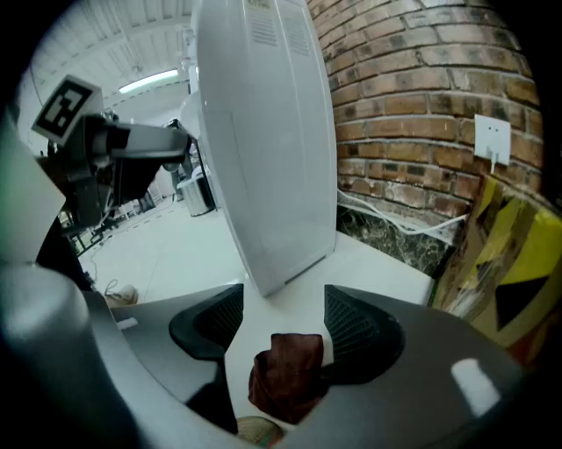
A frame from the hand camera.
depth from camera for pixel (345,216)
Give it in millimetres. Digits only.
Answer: 477
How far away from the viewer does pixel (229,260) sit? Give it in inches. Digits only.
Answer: 18.9
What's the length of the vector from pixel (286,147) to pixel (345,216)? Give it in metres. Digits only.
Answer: 0.365
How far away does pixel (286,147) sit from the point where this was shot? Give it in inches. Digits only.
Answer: 8.6
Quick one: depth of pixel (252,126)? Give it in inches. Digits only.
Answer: 6.9
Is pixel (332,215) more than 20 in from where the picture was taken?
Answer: No
